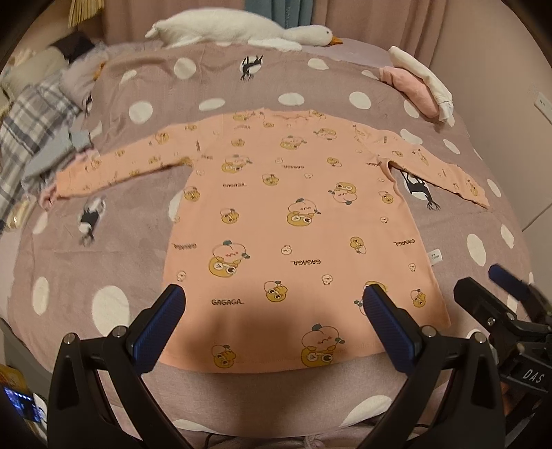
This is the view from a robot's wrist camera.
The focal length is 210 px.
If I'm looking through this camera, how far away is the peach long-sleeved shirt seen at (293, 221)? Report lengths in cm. Along the camera's viewing axis, the peach long-sleeved shirt seen at (293, 221) is 27.3 centimetres out.
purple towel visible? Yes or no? no
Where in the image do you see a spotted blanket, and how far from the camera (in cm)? (120, 241), 24.0 centimetres
